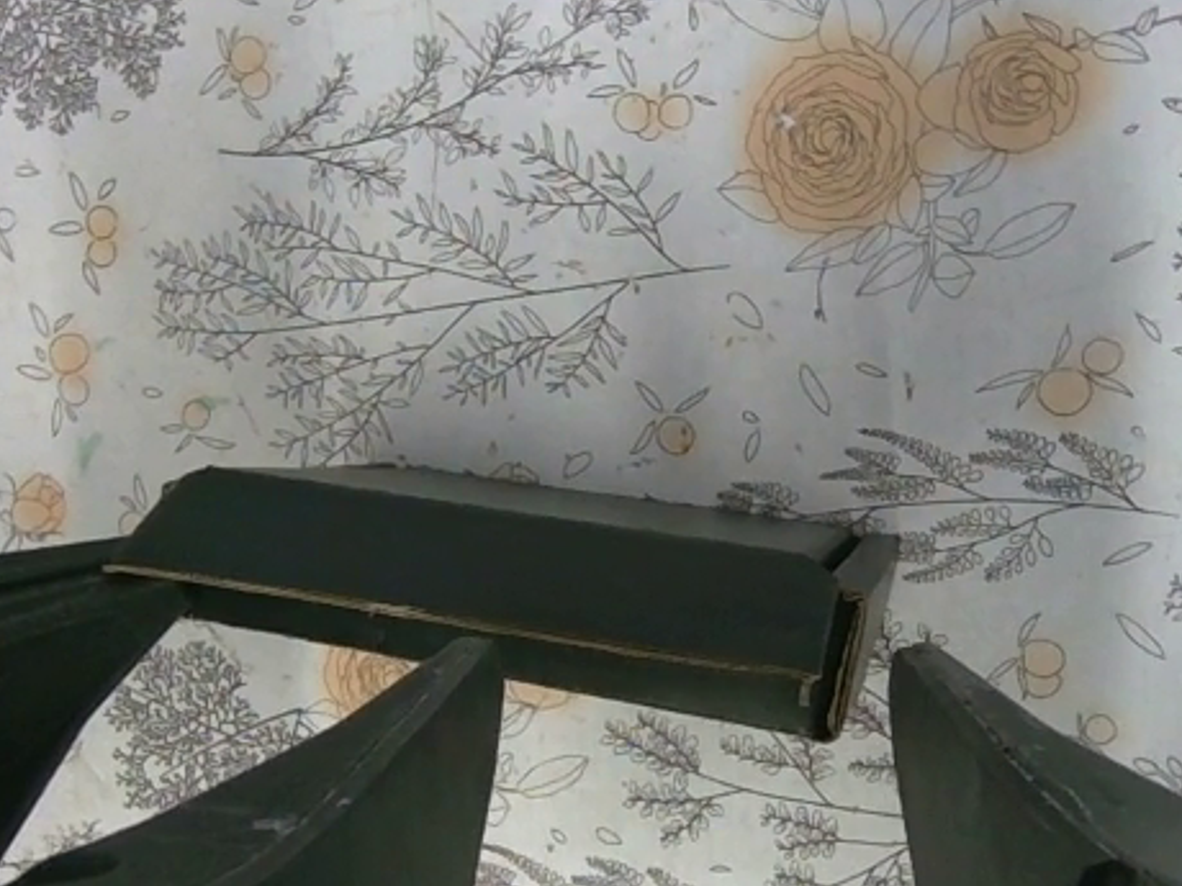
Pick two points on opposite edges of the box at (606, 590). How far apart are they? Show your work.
Actual size ≈ 13.0 cm
Endpoints: (158, 503), (869, 641)
Apparent size = √((869 − 158)² + (641 − 503)²) = 724 px
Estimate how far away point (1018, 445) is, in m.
0.249
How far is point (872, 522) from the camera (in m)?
0.257
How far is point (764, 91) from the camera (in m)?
0.255
